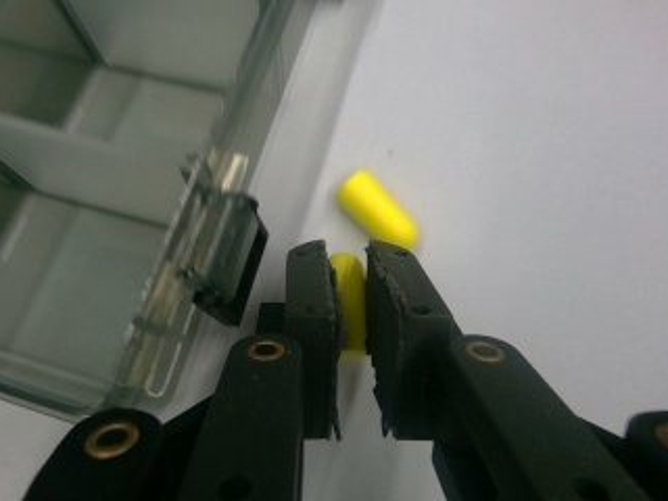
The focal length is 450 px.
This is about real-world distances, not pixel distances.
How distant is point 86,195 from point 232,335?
0.056 m

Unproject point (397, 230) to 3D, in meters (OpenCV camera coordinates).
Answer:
(0.017, -0.005, 0.123)

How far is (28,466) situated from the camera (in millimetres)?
109

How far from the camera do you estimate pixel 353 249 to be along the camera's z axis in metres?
0.131

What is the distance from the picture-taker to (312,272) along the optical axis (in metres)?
0.089

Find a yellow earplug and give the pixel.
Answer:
(347, 299)

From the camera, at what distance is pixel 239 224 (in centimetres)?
10.0

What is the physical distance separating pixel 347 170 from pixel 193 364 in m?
0.072

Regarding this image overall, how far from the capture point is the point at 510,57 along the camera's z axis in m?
0.155

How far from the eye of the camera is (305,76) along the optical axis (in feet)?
0.494

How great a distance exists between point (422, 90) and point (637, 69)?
0.236 feet

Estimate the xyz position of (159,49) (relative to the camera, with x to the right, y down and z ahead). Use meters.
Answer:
(-0.053, -0.061, 0.133)

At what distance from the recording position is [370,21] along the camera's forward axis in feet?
0.520

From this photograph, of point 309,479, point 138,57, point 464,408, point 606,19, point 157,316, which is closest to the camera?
point 464,408

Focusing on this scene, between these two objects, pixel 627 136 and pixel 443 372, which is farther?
pixel 627 136

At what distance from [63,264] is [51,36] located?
0.066m

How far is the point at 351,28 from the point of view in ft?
0.517

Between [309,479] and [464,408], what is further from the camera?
[309,479]
